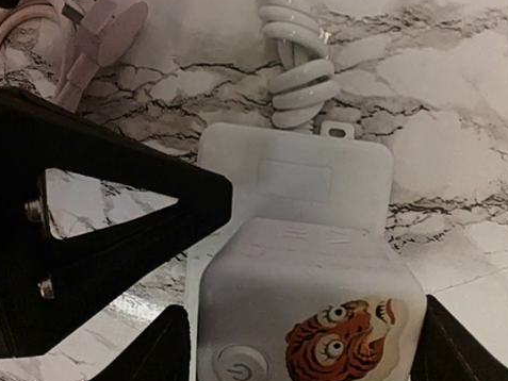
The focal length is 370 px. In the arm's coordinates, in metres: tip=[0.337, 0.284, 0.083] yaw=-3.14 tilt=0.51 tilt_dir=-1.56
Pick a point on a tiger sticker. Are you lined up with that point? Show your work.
Tiger sticker: at (344, 350)
Where the gripper would land: (295, 323)
Error right in the image ≈ 0.011 m
Error up in the image ≈ 0.003 m
Image right, in the arm's axes = (cos(yaw), sin(yaw)) = (cos(-3.14), sin(-3.14)) = (-1.000, -0.002)
Image up, in the arm's axes = (-sin(yaw), cos(yaw)) = (0.002, -1.000)
Move = error right × image right + error up × image up = 0.011 × (-1.000, -0.002) + 0.003 × (0.002, -1.000) = (-0.011, -0.003) m
Goal = tip + move = (0.337, 0.284) + (-0.011, -0.003) = (0.326, 0.281) m
Length of the move = √((-0.011)² + (-0.003)²) = 0.011 m
Lined up (within 0.02 m)? 0.011 < 0.02, so yes
